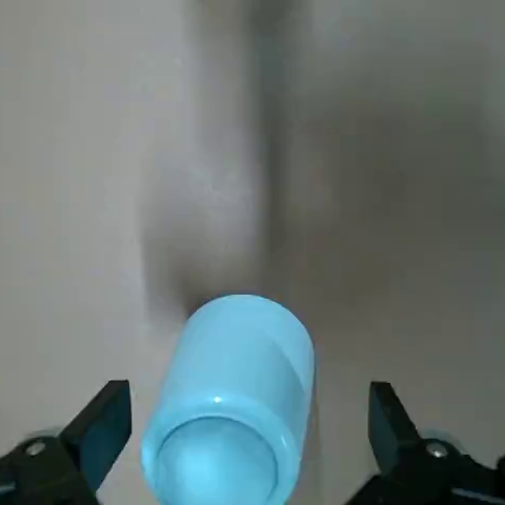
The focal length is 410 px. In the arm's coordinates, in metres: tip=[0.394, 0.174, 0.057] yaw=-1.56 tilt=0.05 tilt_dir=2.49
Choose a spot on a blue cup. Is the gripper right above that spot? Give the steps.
Blue cup: at (230, 405)
Going straight down, the gripper lands at: (252, 390)
Gap right in the picture ≈ -0.005 m
Gap up in the picture ≈ 0.008 m (as if seen from straight overhead; perspective puts the point's pixel below the landing spot)
Picture right, in the arm's axes = (cos(yaw), sin(yaw)) = (cos(-1.56), sin(-1.56)) = (0.011, -1.000)
Picture up, in the arm's axes = (-sin(yaw), cos(yaw)) = (1.000, 0.011)
Move = gap right * picture right + gap up * picture up = -0.005 * (0.011, -1.000) + 0.008 * (1.000, 0.011) = (0.008, 0.005) m
Target = tip + move = (0.394, 0.174) + (0.008, 0.005) = (0.402, 0.179) m
Length of the move = sqrt(0.008^2 + 0.005^2) = 0.009 m
Lined up (within 0.02 m)? 0.009 < 0.02, so yes
